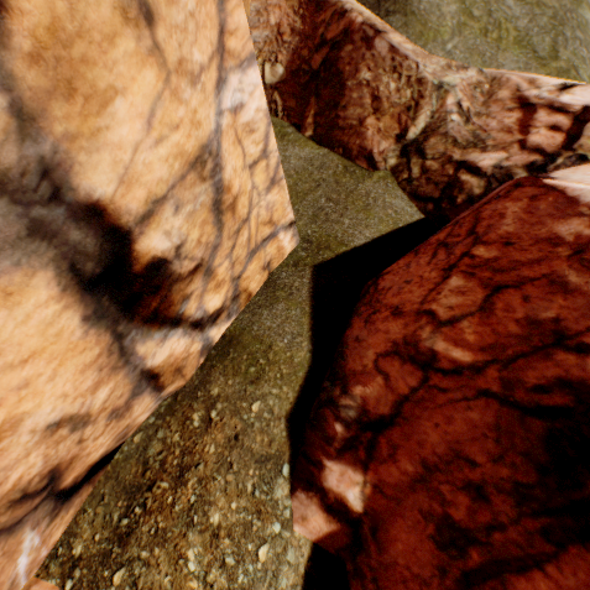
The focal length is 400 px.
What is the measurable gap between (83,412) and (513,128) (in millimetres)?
10919

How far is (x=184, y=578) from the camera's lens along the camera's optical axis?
19.2ft

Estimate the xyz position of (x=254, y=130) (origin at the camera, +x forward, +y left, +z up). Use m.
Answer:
(6.47, 0.70, 2.78)

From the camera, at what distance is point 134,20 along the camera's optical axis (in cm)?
338

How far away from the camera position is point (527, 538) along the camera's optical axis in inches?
208

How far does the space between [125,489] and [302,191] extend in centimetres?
804

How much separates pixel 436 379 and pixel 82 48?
241 inches

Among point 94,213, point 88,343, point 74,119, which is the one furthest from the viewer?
point 88,343

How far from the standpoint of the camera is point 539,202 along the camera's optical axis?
6.76m

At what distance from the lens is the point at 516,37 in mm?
13000

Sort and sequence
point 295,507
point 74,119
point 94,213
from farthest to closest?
1. point 295,507
2. point 94,213
3. point 74,119

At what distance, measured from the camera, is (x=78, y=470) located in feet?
19.9

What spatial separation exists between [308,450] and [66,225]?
510 centimetres

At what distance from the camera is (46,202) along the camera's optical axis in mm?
3375

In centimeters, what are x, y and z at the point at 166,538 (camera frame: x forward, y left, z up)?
(620, 202, -376)

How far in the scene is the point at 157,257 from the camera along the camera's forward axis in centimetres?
529

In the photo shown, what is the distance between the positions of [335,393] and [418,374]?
1.39 meters

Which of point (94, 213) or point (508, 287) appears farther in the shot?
point (508, 287)

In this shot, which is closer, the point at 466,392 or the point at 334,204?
the point at 466,392

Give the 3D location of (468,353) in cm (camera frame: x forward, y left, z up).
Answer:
(614, -251, -83)

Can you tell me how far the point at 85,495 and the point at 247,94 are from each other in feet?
23.8

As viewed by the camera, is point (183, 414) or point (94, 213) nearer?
point (94, 213)

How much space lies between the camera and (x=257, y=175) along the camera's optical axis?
7.17 m
